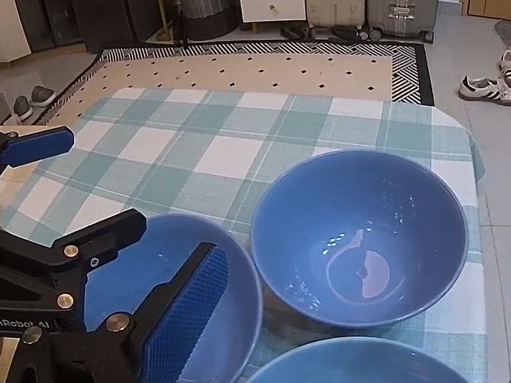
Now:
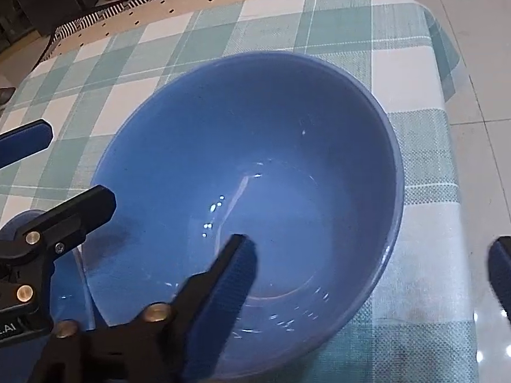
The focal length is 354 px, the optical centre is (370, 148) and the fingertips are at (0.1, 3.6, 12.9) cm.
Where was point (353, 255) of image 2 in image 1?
[419, 285]
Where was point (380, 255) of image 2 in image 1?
[445, 286]
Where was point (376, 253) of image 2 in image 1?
[442, 285]
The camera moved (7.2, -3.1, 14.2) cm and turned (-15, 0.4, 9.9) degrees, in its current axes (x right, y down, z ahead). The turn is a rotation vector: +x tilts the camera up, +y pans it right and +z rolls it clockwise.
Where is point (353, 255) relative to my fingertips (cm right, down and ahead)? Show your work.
In image 1: (419, 285)
Lens distortion: small
With the camera's turn undone = (419, 285) rotated by (15, -0.4, -9.9) degrees = (427, 177)
Shift in y = 177 − 255 = -78 px
Pixels from centre = 177 − 148 = 29 px
Depth = (focal length × move down − pixels from centre × move ahead) ÷ shift = (354 × (-3.1) − 29 × 14.2) ÷ (-78) = (-1097.4 − 411.8) ÷ (-78) = -1509.2 ÷ (-78) = 19.3 cm
Right of the camera ≈ -1.0 cm
Down from the camera ≈ 6.1 cm
Offset = (right, down, depth) − fingertips = (-1.0, 6.1, 19.3) − (0.1, 3.6, 12.9) = (-1.1, 2.5, 6.4) cm
Would closing now pinch that exact spot? no
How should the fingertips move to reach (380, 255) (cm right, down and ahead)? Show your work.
In image 1: (445, 286)
Lens distortion: too large to triangulate
Depth by eye ≈ 14.2 cm
Right of the camera = (x − centre x) × depth ÷ focal length = (380 − 370) × 14.2 ÷ 354 = 0.4 cm
Down from the camera = (y − centre y) × depth ÷ focal length = (255 − 148) × 14.2 ÷ 354 = 4.3 cm
Offset = (right, down, depth) − fingertips = (0.4, 4.3, 14.2) − (0.1, 3.6, 12.9) = (0.3, 0.7, 1.3) cm
Would closing now pinch that exact spot? maybe
